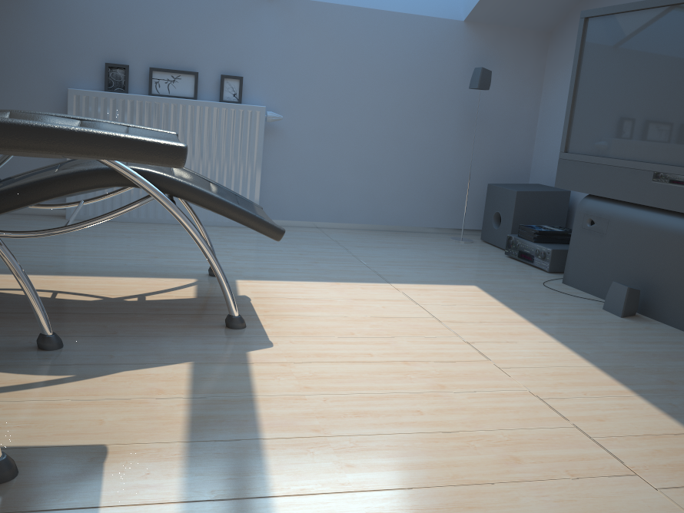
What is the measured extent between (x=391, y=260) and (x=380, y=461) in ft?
7.68

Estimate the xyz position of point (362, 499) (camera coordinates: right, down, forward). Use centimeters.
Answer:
(4, 51, 143)

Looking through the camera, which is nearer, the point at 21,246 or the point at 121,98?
the point at 21,246

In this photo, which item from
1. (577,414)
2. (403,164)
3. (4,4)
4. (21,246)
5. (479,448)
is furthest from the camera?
(403,164)

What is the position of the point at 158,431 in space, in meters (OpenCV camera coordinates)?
(-0.44, 0.42, 1.63)

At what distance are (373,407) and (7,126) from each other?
45.3 inches

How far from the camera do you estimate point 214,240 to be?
3.98 meters

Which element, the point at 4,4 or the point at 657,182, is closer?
the point at 657,182

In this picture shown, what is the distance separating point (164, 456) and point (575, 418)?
1134 millimetres

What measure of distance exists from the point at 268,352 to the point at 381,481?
811mm

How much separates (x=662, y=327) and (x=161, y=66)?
10.5ft

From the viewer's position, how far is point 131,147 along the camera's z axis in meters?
1.37

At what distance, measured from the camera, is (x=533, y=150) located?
16.7ft

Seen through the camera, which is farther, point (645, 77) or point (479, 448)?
point (645, 77)

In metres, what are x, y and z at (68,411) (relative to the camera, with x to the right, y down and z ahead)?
(-0.68, 0.38, 1.69)

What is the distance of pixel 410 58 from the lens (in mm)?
4681

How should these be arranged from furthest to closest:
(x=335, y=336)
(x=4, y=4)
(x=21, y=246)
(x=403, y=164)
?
(x=403, y=164)
(x=4, y=4)
(x=21, y=246)
(x=335, y=336)

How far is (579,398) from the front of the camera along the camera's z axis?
6.88ft

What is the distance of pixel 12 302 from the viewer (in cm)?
249

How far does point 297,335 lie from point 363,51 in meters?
2.74

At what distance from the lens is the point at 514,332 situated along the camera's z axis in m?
2.71

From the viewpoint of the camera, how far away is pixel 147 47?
4221 mm

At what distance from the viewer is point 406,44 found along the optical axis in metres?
4.65
